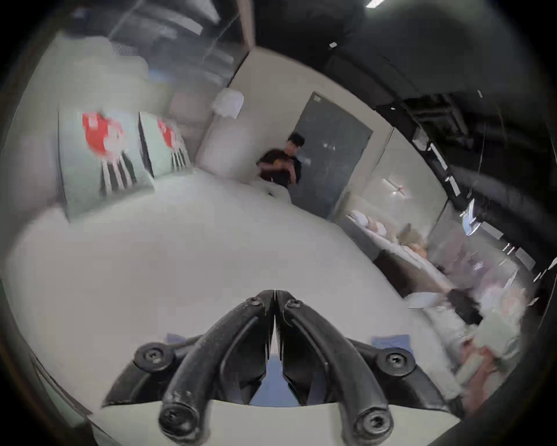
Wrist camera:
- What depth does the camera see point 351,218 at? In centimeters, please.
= 295
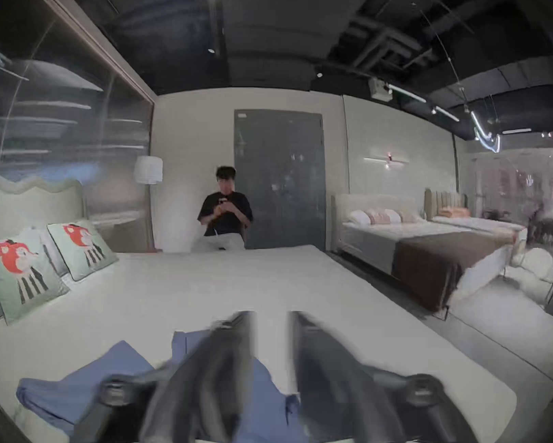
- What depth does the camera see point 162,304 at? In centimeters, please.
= 59
